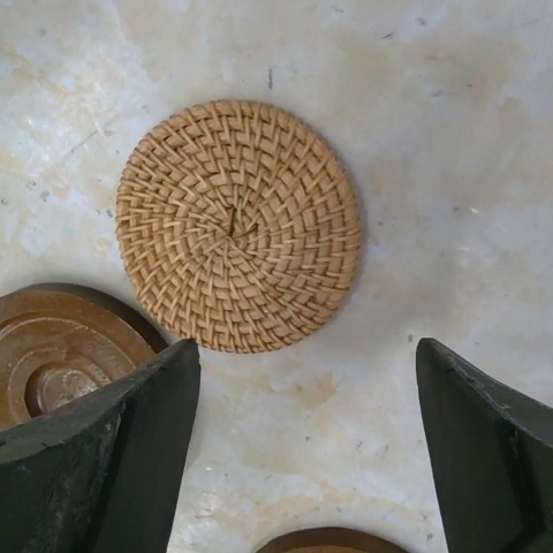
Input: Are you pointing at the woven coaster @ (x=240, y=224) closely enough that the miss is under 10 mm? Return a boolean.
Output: false
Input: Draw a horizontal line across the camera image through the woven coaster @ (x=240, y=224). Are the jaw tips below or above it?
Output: below
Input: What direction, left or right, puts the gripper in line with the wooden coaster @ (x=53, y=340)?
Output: left
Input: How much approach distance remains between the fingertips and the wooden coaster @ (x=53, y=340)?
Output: 3.7 cm
